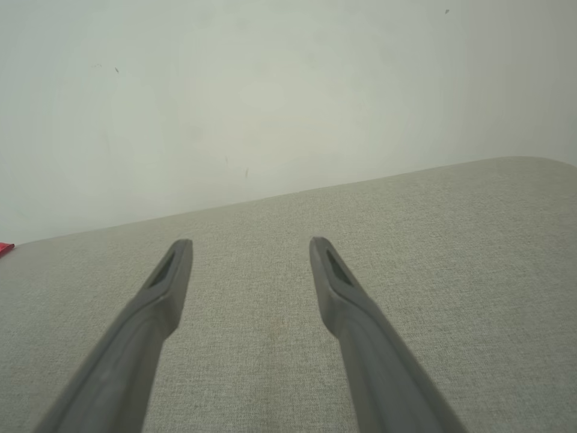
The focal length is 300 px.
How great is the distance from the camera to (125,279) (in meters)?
0.319

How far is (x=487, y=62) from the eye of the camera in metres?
0.528

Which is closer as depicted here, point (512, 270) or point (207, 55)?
point (512, 270)

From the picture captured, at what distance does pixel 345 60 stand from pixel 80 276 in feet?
1.738

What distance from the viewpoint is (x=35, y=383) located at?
214 mm

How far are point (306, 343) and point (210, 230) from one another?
228 millimetres

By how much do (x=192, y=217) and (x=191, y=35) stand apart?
1.052 feet

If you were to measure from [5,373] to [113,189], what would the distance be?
1.595ft

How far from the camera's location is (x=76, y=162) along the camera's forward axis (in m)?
0.619

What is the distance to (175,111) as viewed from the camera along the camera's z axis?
571mm

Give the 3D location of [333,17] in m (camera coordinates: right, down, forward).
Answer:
(0.073, -0.322, 0.504)

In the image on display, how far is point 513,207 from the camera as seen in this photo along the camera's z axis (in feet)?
1.047

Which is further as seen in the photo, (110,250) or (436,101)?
(436,101)

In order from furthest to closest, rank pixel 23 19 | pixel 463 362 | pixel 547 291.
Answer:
pixel 23 19
pixel 547 291
pixel 463 362

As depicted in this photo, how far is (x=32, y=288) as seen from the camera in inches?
13.40

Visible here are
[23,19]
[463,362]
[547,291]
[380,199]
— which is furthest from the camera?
[23,19]

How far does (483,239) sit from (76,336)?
389mm

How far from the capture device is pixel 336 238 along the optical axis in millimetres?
318

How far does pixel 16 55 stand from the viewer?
1.732 ft

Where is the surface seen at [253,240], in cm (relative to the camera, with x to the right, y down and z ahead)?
(-4.1, 2.9, 34.3)

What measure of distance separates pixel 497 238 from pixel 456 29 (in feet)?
1.322

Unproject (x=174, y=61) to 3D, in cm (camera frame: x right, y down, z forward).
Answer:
(-20.7, -28.0, 53.4)

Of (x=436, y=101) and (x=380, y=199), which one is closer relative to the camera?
(x=380, y=199)
